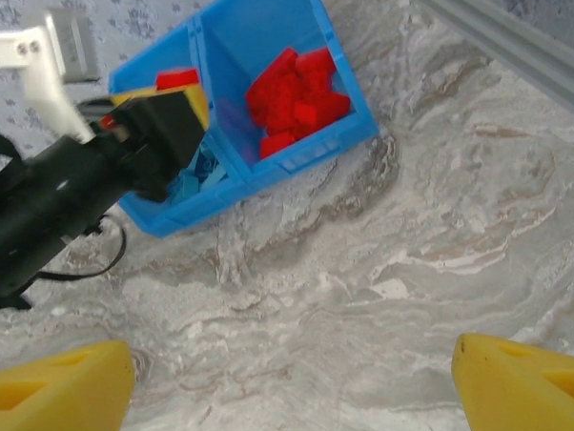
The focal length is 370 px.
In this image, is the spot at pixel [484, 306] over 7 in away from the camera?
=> Yes.
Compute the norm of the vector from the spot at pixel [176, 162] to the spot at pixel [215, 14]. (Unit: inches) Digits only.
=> 11.6
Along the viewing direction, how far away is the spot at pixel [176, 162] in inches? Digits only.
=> 10.9
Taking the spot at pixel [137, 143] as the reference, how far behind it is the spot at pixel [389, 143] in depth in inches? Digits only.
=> 6.1
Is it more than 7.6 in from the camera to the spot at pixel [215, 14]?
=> Yes.
